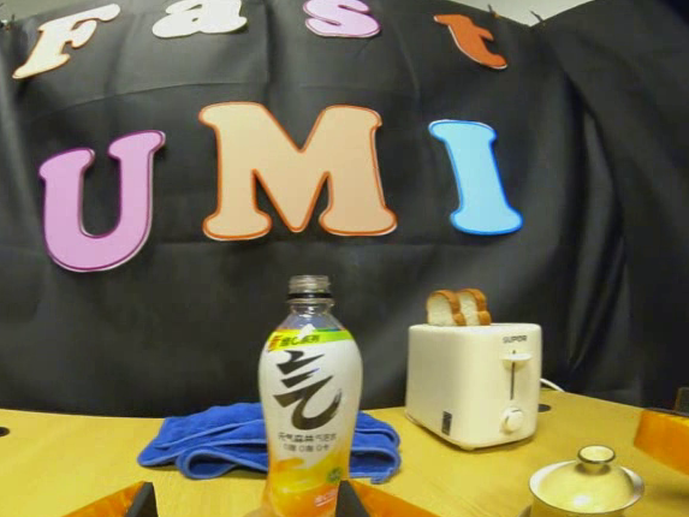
**Tell me how far into the scene the spot at pixel 509,212 sits, measured from the camera. Measure in cm. Reply in plain English.**
Roughly 77.0 cm from the viewpoint.

**How far off is the spot at pixel 277,85 from whoever took this picture (cm)? Reply in plain English.**
71.5 cm from the camera.

**Determine the distance from the spot at pixel 518,165 to the spot at pixel 462,114. Measure in cm. Reply in plain English.**
I'd say 17.6 cm.

**the depth at the spot at pixel 324,444 (cm)? Reply in plain English.**
About 18.8 cm.

**does the spot at pixel 479,105 exceed 130 cm in distance from the camera**
nope

